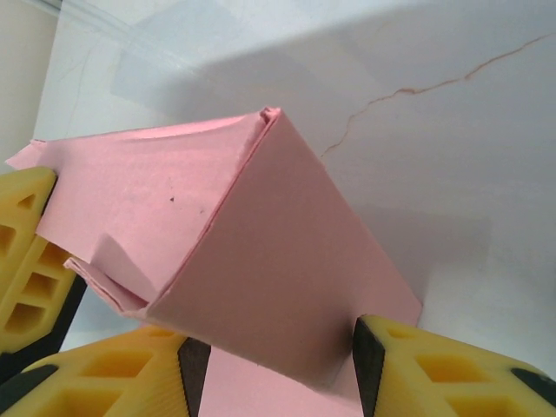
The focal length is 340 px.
If the thin crack at (408,91) were shoved to the right across the picture, would it head toward the middle or the edge?
The edge

Someone facing the camera is told to glance toward the thin crack at (408,91). With 12 o'clock straight ahead, should they glance nearer 9 o'clock or 3 o'clock?
9 o'clock

